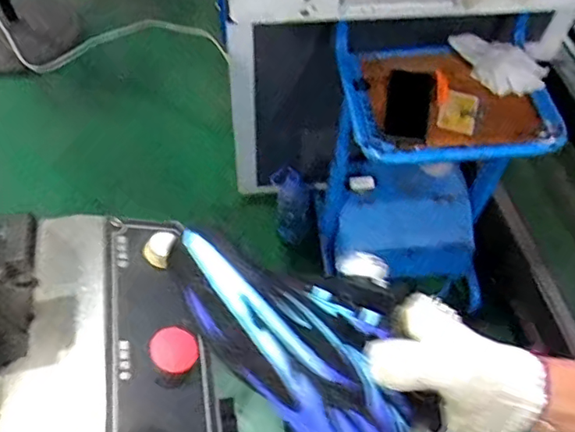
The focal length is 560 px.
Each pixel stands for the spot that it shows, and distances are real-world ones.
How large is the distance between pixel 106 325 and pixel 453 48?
864 millimetres

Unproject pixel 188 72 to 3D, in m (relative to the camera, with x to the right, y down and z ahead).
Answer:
(-0.301, -0.437, 1.699)

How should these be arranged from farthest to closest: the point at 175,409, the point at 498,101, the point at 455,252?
the point at 455,252 → the point at 498,101 → the point at 175,409

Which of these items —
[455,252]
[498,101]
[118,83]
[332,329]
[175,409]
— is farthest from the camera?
[118,83]

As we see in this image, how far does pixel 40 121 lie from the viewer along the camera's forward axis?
1874 mm

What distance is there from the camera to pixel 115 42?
6.369ft

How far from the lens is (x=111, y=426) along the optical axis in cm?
44.8

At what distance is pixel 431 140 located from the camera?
3.027ft

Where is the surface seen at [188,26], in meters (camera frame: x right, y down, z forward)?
(-0.349, -0.668, 1.964)

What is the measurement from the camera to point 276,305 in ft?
0.985

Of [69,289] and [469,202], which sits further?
[469,202]

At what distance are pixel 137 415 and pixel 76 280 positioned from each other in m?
0.134

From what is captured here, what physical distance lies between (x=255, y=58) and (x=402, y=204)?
479 mm

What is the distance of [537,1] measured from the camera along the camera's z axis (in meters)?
0.762

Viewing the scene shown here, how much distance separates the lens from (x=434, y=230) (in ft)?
4.282

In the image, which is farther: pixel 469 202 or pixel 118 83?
pixel 118 83

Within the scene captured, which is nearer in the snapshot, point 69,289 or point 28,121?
point 69,289

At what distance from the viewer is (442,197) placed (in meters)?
1.350

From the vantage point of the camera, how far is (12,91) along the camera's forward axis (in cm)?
180.7

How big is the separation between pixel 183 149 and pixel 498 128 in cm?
115.3

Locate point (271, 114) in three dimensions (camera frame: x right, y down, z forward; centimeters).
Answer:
(-3.7, -24.0, 131.9)

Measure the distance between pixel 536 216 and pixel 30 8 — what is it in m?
1.811

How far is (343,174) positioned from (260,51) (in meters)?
0.346
